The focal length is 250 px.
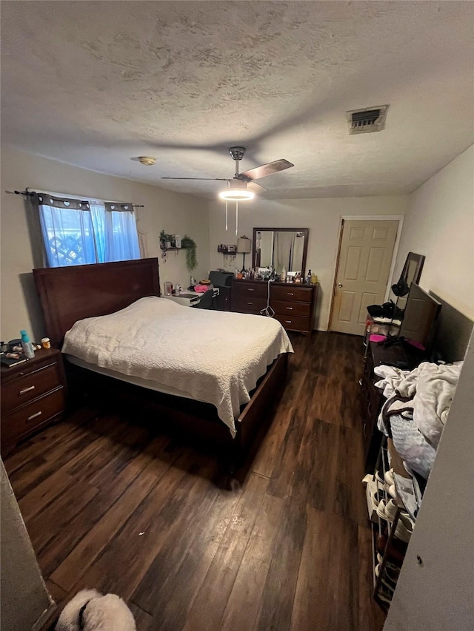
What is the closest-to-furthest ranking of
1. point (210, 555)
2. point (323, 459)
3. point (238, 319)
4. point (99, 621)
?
point (99, 621)
point (210, 555)
point (323, 459)
point (238, 319)

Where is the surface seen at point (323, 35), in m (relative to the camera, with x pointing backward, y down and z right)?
(-0.85, -0.96, 0.29)

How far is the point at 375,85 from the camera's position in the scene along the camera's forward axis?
1.12 meters

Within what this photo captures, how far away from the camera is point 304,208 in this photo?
4.32m

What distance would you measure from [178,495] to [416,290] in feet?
7.96

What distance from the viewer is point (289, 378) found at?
3.16 metres

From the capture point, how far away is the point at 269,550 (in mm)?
1411

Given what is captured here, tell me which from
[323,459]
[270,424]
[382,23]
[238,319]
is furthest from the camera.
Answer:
[238,319]

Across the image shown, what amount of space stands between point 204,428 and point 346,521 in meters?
1.11

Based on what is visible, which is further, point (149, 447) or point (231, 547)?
point (149, 447)

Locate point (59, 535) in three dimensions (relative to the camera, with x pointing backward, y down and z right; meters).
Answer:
(-1.45, 1.28, -1.03)

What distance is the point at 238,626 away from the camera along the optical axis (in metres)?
1.13

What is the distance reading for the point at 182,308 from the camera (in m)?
3.42

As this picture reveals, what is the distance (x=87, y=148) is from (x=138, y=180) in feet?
4.03

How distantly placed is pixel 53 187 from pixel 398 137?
117 inches

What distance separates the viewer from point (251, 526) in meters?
1.53

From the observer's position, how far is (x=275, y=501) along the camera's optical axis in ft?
5.49

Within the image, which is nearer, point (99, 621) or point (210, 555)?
point (99, 621)

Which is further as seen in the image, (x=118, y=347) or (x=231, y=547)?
(x=118, y=347)

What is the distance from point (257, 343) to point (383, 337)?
4.29 feet

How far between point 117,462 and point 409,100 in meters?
2.92

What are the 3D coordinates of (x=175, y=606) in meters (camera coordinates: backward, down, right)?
(-1.19, 1.39, -0.29)

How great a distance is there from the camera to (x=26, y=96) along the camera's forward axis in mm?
1254
